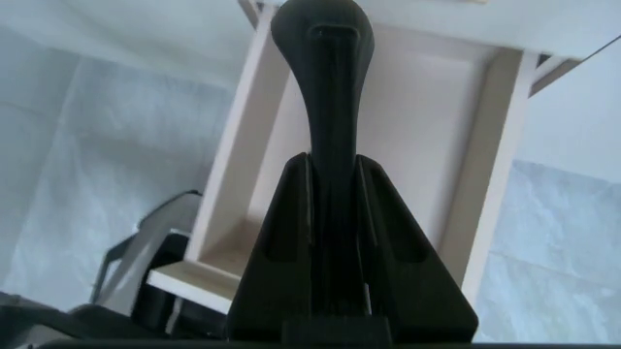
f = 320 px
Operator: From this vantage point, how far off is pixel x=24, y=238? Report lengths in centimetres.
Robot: Its depth is about 107.1 cm.
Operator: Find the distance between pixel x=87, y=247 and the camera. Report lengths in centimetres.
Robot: Pixel x=87, y=247 sits about 102.3 cm away.
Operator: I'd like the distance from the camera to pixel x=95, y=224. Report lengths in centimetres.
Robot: I'd estimate 102.2 cm.
